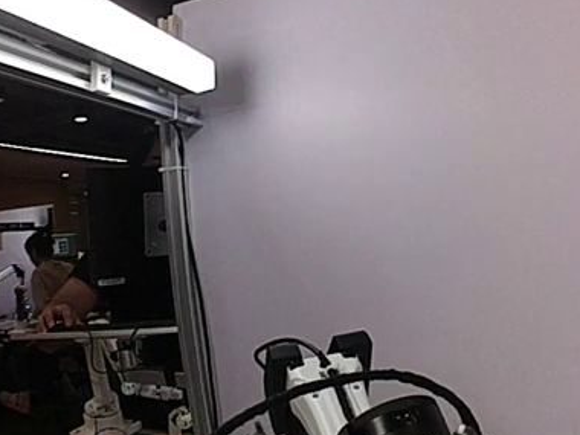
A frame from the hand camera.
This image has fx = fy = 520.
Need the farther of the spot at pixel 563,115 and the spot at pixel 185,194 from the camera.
the spot at pixel 185,194
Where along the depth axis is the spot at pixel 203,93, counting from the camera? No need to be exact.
roughly 769 millimetres
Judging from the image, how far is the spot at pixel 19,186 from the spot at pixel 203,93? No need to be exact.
roughly 4428 millimetres
